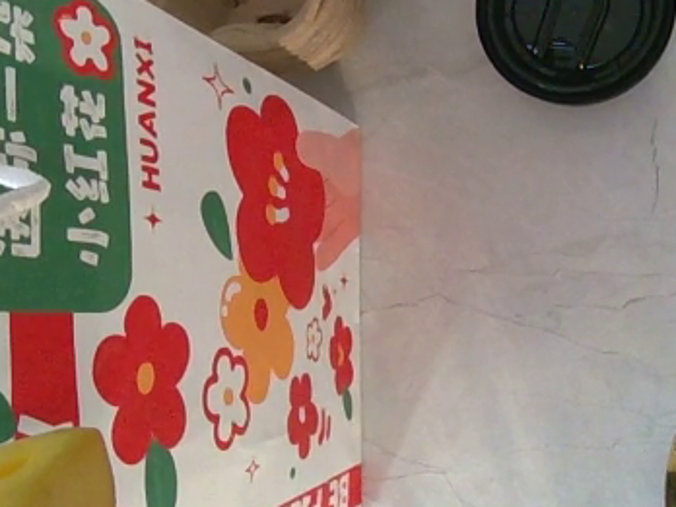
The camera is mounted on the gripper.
Estimate how far the point at column 430, row 492 lies from the point at column 412, row 498 in the physical scene. Report lengths in inches.

0.4 inches.

Tell me the distance from the camera to the point at column 383, row 453. Report lengths in inches.

15.6 inches.

What is the depth value of the point at column 399, row 259? Report lengths in inches.

15.9 inches.

Camera-to-point at column 605, row 333 range? Report lengths in inches.

14.1 inches.

Estimate the distance between the camera and the point at column 51, row 177. Report lengths in inches.

8.0 inches.

How far away does the point at column 628, row 370 sit from the point where this was shot? Report lengths in inches.

13.9 inches.

